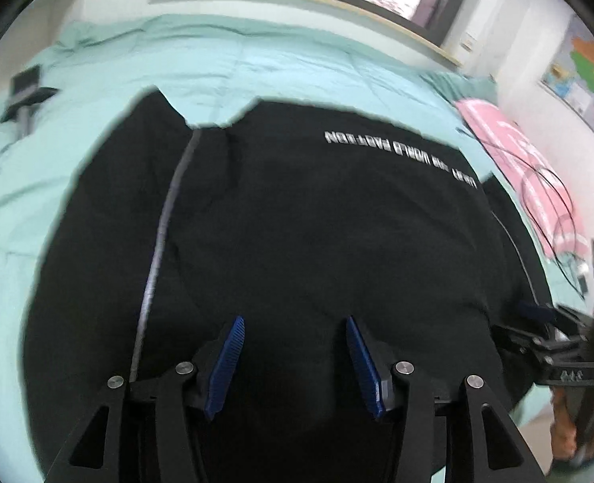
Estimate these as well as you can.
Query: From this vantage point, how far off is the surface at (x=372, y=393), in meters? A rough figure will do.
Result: 0.07 m
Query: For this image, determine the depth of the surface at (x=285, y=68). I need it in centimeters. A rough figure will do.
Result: 53 cm
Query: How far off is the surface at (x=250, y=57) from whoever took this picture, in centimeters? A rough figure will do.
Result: 53 cm
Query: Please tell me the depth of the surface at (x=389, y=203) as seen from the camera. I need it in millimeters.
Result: 167 mm
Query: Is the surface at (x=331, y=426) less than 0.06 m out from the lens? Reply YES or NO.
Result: NO
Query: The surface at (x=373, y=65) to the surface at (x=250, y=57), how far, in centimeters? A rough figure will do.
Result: 52 cm
